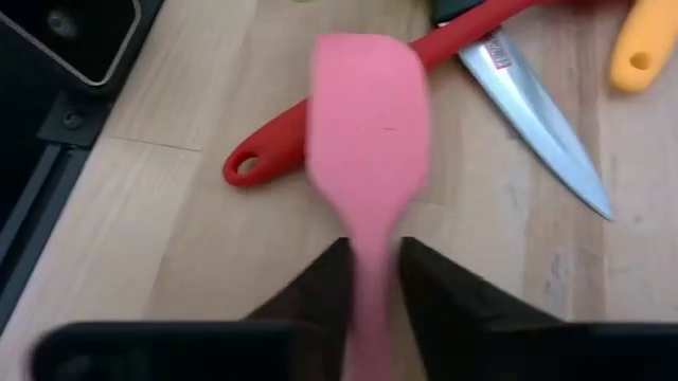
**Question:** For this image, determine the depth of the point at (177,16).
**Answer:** 13.0 centimeters

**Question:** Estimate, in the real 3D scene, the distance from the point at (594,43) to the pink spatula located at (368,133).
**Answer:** 8.7 centimeters

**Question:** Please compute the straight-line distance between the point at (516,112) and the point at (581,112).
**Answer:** 2.0 centimeters

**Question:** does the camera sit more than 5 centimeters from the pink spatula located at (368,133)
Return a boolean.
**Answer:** true

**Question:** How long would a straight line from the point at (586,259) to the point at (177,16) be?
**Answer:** 16.1 centimeters

